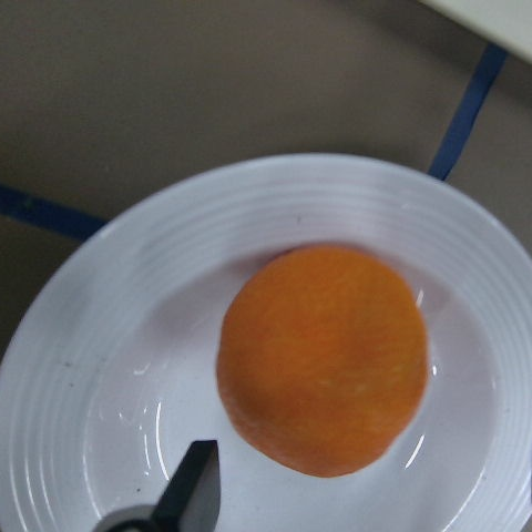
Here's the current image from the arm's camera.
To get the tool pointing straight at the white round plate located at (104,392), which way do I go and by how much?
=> left by 9.6 centimetres / up by 0.8 centimetres
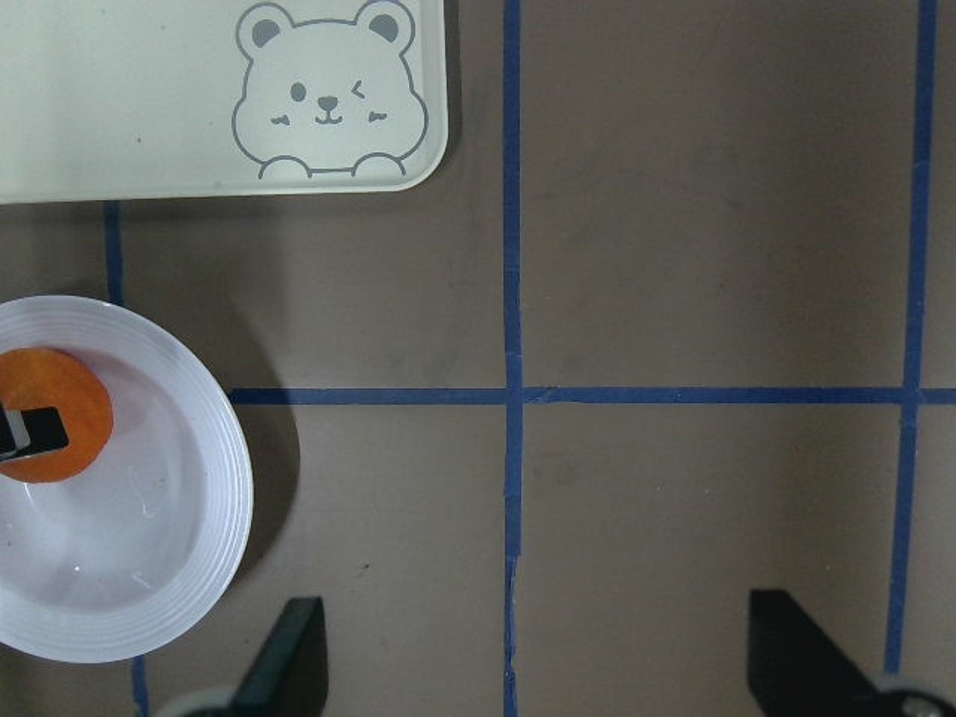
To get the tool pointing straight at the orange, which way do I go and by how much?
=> left by 26.2 centimetres / up by 2.7 centimetres
